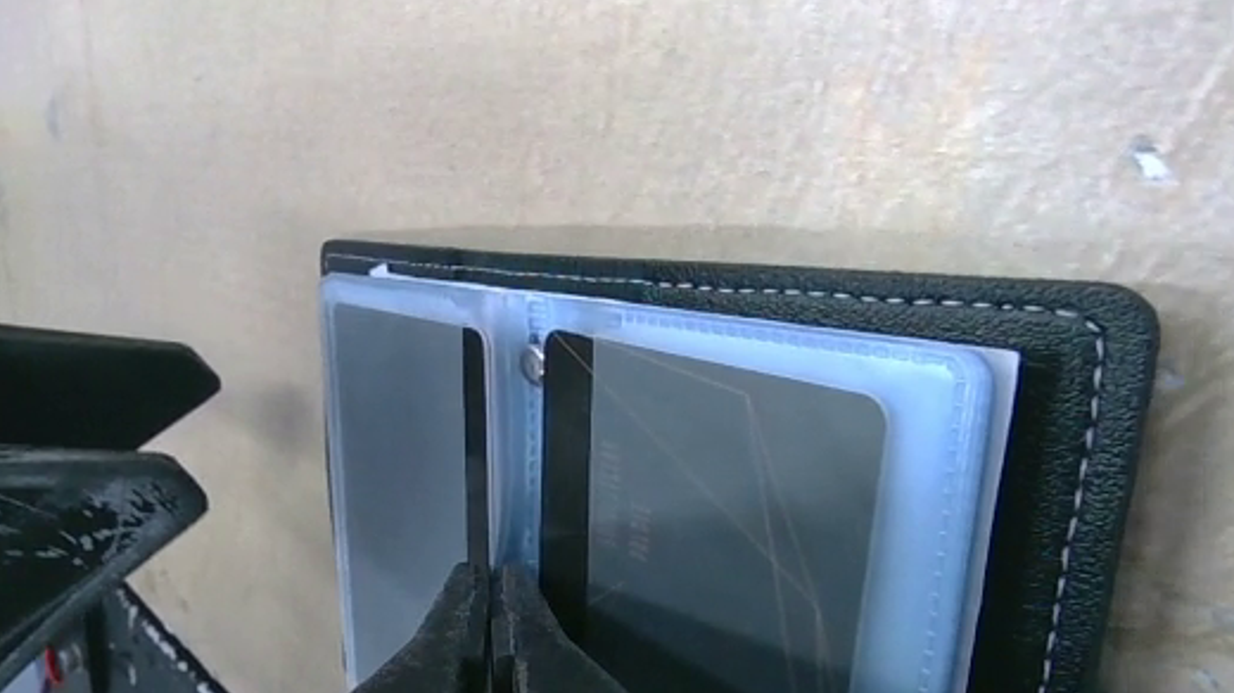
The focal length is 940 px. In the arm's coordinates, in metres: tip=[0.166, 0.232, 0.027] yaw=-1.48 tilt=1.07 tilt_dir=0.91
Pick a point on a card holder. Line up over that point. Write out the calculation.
Card holder: pixel (1080, 338)
Spot straight below the gripper: (568, 560)
Error right in the picture ≈ 0.078 m
Error up in the picture ≈ 0.044 m
Picture right, in the arm's axes = (cos(yaw), sin(yaw)) = (cos(-1.48), sin(-1.48)) = (0.091, -0.996)
Picture up, in the arm's axes = (-sin(yaw), cos(yaw)) = (0.996, 0.091)
Move = error right * picture right + error up * picture up = 0.078 * (0.091, -0.996) + 0.044 * (0.996, 0.091) = (0.051, -0.074) m
Goal = tip + move = (0.166, 0.232) + (0.051, -0.074) = (0.217, 0.158) m
Distance to move = sqrt(0.051^2 + (-0.074)^2) = 0.090 m
Lined up before moving (within 0.02 m)? 0.090 >= 0.02, so no
